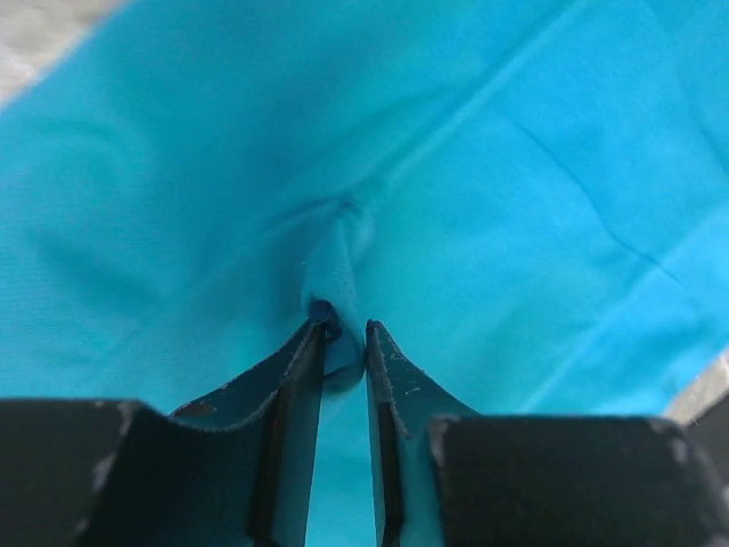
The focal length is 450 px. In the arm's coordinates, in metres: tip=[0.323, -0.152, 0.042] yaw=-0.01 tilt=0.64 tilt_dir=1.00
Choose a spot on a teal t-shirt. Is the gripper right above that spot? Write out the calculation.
Teal t-shirt: pixel (337, 256)
Going straight down, the gripper lands at: (337, 319)
Error right in the picture ~ 0.005 m
Error up in the picture ~ 0.018 m
Picture right, in the arm's axes = (cos(yaw), sin(yaw)) = (cos(-0.01), sin(-0.01)) = (1.000, -0.010)
Picture up, in the arm's axes = (-sin(yaw), cos(yaw)) = (0.010, 1.000)
Move = error right * picture right + error up * picture up = 0.005 * (1.000, -0.010) + 0.018 * (0.010, 1.000) = (0.005, 0.018) m
Target = tip + move = (0.323, -0.152) + (0.005, 0.018) = (0.328, -0.134) m
Distance to move = sqrt(0.005**2 + 0.018**2) = 0.019 m
Lined up (within 0.02 m)? 0.019 < 0.02, so yes
